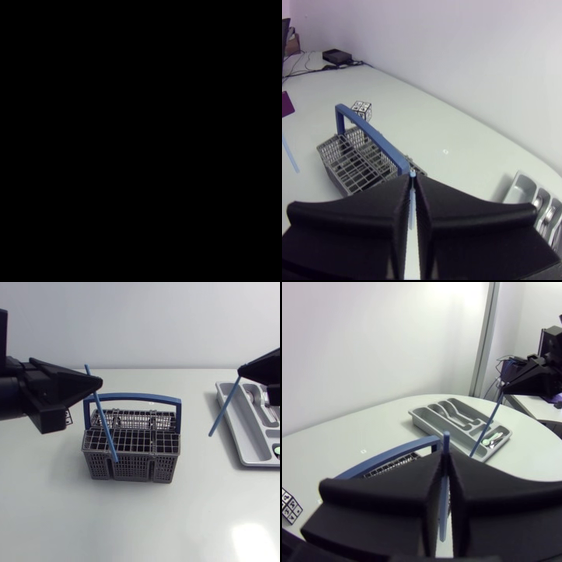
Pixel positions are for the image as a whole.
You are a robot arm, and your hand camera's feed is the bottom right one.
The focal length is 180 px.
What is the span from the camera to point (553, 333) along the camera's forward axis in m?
0.18

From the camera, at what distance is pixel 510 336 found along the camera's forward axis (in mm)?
1657

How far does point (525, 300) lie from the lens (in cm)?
150.0

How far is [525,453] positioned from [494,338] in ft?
4.21

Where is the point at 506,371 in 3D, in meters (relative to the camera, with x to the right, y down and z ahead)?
(0.703, -0.419, 1.316)

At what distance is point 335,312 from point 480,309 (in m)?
1.04

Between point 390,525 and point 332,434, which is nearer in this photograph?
point 390,525

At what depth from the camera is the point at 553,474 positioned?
49.4 cm

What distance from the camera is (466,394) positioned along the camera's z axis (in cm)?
145.8

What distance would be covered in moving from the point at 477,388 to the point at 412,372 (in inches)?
16.53

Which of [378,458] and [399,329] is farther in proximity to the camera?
[399,329]

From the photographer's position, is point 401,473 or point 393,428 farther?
point 393,428

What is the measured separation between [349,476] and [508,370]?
142.8 centimetres

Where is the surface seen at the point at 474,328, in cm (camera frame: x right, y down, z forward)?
(37.2, -68.9, 112.2)

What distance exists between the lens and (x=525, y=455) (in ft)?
1.94

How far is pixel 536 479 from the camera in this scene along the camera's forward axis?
0.48m

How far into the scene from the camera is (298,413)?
605 mm
